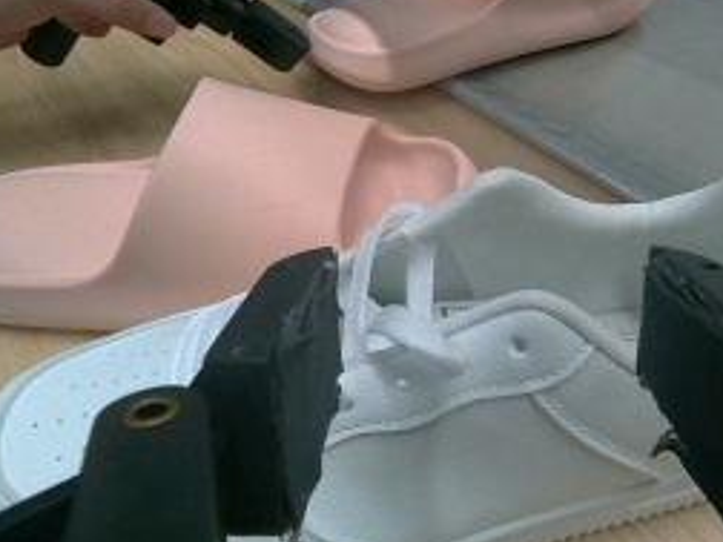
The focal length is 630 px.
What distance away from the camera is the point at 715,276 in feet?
0.275

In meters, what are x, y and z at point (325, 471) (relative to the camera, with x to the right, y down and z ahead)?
(-0.009, 0.053, 0.167)

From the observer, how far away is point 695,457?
81 millimetres

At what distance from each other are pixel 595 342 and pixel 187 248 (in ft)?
0.548

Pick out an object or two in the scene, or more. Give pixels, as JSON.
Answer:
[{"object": "white lace-up low-top sneaker", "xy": [506, 388]}]

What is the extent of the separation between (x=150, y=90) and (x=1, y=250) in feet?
0.563

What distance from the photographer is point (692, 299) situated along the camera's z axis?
8.2 centimetres

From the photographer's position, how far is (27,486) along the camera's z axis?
0.614 feet

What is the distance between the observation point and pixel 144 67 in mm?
448

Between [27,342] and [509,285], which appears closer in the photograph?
[509,285]

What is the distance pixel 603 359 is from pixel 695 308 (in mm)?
71

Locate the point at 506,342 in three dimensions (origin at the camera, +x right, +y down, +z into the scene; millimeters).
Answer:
(36, 17, 149)

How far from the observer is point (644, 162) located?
0.324 metres

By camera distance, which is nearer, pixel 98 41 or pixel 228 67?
pixel 228 67

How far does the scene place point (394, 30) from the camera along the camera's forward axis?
0.392m

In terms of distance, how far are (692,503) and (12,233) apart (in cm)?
30.5

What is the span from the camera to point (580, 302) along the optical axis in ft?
0.737

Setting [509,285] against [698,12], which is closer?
[509,285]
